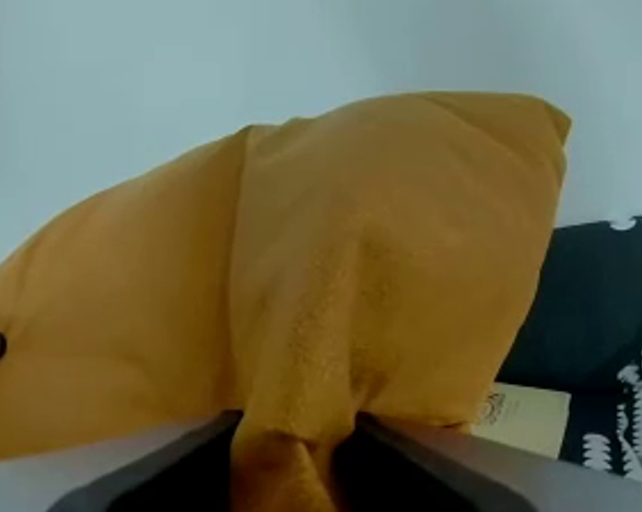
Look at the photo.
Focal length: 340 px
1. Tell me how far into the scene the beige booklet near (529,417) sits, measured from the camera. Report lengths in centimeters.
Approximately 53.5 centimeters.
2. Depth check: is the spot at pixel (233,87) in front of the spot at pixel (92,144) from the camera's point of view? Return a boolean.
True
3. How much distance separates the camera from the spot at pixel (244,35), in centimeters?
Approximately 57.8 centimeters.
4. Depth check: is the spot at pixel (554,431) in front of the spot at pixel (137,55) from the camera's point of view? Return a boolean.
True
5. The spot at pixel (552,419) vs the spot at pixel (44,187): is the first one nearer the camera? Return a boolean.
True
6. Now find how far the spot at pixel (552,419) is from the beige booklet near (529,417). Report lengths in centimeters.
Approximately 4.0 centimeters.
7. Can you measure the spot at pixel (92,144) to the spot at pixel (44,187), in centimeters?
Approximately 48.2 centimeters.
